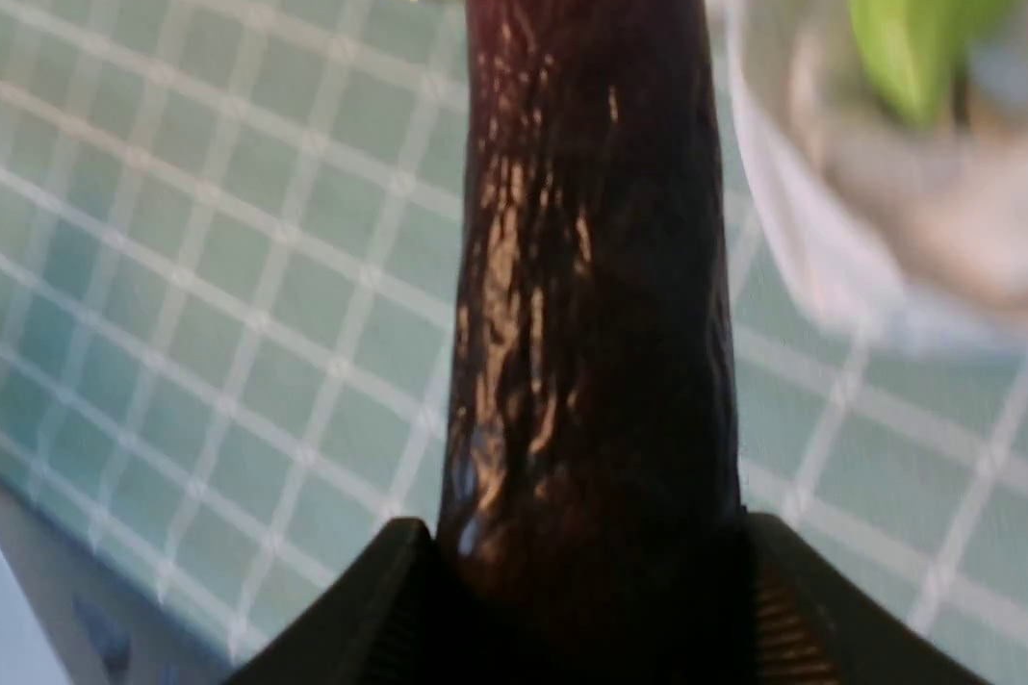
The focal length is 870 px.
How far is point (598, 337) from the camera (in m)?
0.091
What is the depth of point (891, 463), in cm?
29.6
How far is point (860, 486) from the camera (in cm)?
29.9
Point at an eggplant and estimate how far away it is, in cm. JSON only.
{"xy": [591, 537], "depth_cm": 8.7}
